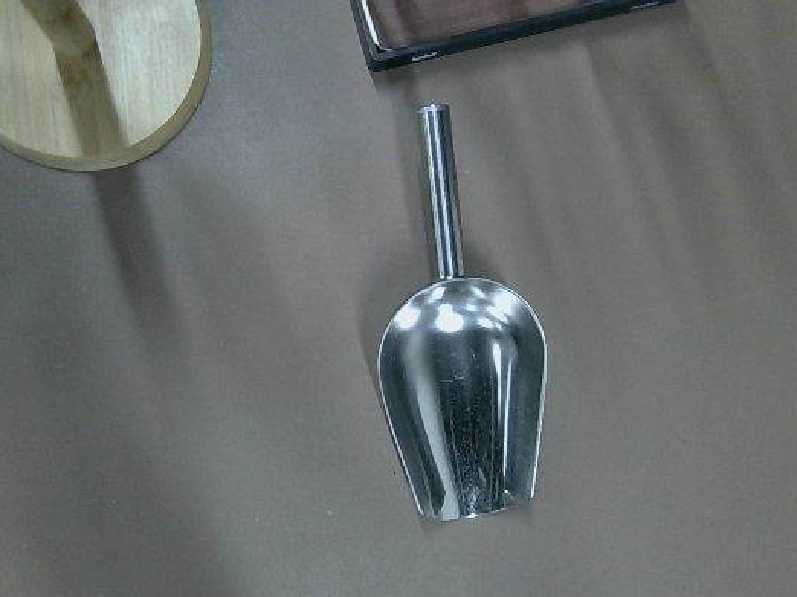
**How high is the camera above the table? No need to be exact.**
Roughly 43 cm

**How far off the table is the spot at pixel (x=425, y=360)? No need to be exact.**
Roughly 3 cm

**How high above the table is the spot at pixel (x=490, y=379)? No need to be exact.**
Roughly 3 cm

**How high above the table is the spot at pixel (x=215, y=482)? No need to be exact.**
Roughly 0 cm

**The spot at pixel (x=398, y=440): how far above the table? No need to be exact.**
Roughly 2 cm

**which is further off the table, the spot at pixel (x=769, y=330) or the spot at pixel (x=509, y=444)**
The spot at pixel (x=509, y=444)

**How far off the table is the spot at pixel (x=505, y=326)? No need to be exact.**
Roughly 4 cm

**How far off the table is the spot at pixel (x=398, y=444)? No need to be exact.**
Roughly 2 cm

